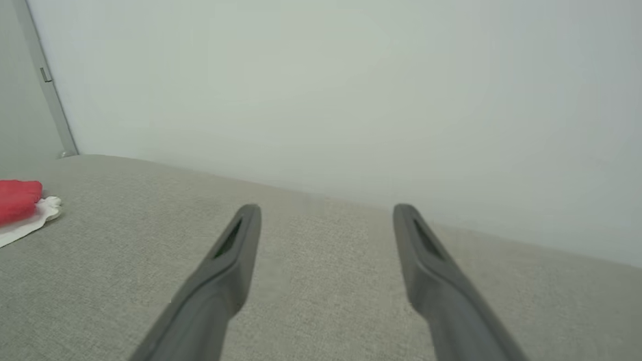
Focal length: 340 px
A string stretched from the surface at 382,46 to the surface at 534,162 would measure 308 millimeters.
A string stretched from the surface at 509,255 to the surface at 32,12 would measure 1136 millimeters.
A string stretched from the surface at 73,153 to the surface at 541,229 would measure 1173 millimeters.
The range from the camera to the surface at 509,255 is 388 millimeters.
The surface at 382,46 lies at roughly 548 millimeters from the camera.
The depth of the surface at 32,12 is 808 millimeters.
From the viewpoint of this photo, the surface at 73,153 is 956 millimeters away.
